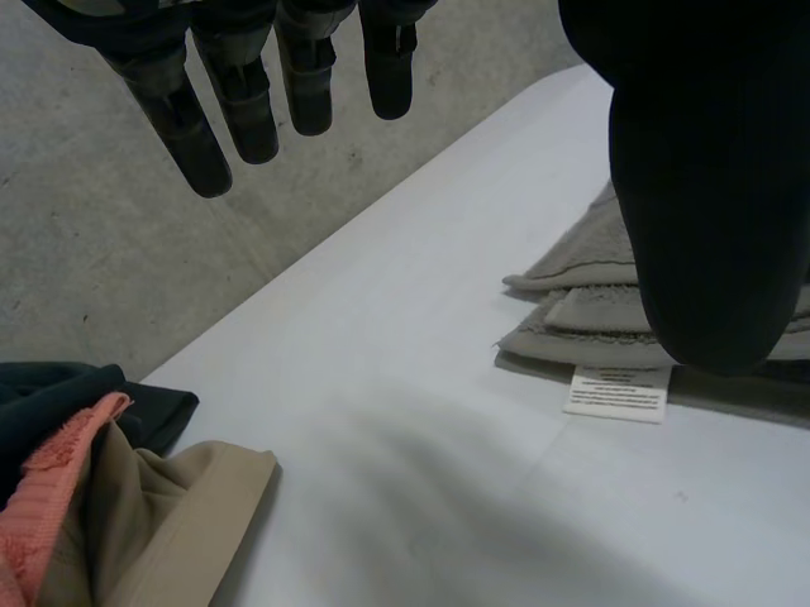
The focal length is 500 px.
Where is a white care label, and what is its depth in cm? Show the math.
Location: (616, 392)
Edge pixels: (569, 387), (666, 397)
Size in pixels = sqrt((666 - 569)**2 + (397 - 387)**2) = 98 px
True size ~ 4.4 cm
Distance = focal length * true size / size in pixels = 500 * 4.4 / 98 = 22.4 cm
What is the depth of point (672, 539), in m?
0.170
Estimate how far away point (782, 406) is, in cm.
18.8
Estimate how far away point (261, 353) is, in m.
0.483
